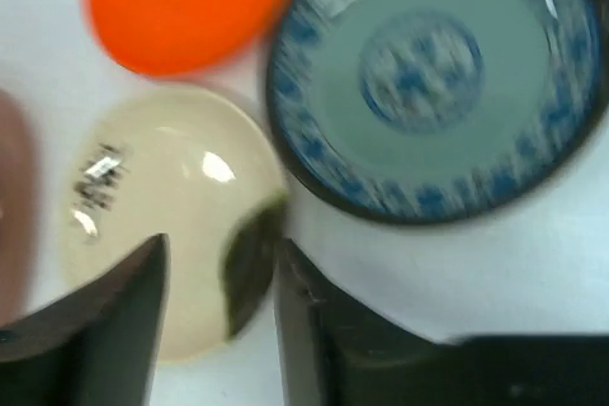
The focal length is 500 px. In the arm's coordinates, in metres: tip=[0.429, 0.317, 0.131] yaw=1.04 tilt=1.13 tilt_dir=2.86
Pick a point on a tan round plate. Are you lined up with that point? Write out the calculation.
Tan round plate: at (174, 163)
Going straight down, the gripper lands at: (330, 264)
Error right in the picture ≈ -0.088 m
Error up in the picture ≈ 0.059 m
Picture right, in the arm's axes = (cos(yaw), sin(yaw)) = (cos(1.04), sin(1.04)) = (0.506, 0.862)
Picture up, in the arm's axes = (-sin(yaw), cos(yaw)) = (-0.862, 0.506)
Move = error right × picture right + error up × picture up = -0.088 × (0.506, 0.862) + 0.059 × (-0.862, 0.506) = (-0.095, -0.046) m
Target = tip + move = (0.429, 0.317) + (-0.095, -0.046) = (0.334, 0.271) m
Distance to move = √((-0.095)² + (-0.046)²) = 0.106 m
Lined up (within 0.02 m)? 0.106 ≥ 0.02, so no
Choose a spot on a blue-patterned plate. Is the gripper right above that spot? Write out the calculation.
Blue-patterned plate: at (448, 57)
Going straight down, the gripper lands at: (330, 264)
Error right in the picture ≈ 0.060 m
Error up in the picture ≈ 0.092 m
Picture right, in the arm's axes = (cos(yaw), sin(yaw)) = (cos(1.04), sin(1.04)) = (0.506, 0.862)
Picture up, in the arm's axes = (-sin(yaw), cos(yaw)) = (-0.862, 0.506)
Move = error right × picture right + error up × picture up = 0.060 × (0.506, 0.862) + 0.092 × (-0.862, 0.506) = (-0.049, 0.098) m
Target = tip + move = (0.429, 0.317) + (-0.049, 0.098) = (0.380, 0.415) m
Distance to move = √((-0.049)² + 0.098²) = 0.110 m
Lined up (within 0.02 m)? 0.110 ≥ 0.02, so no
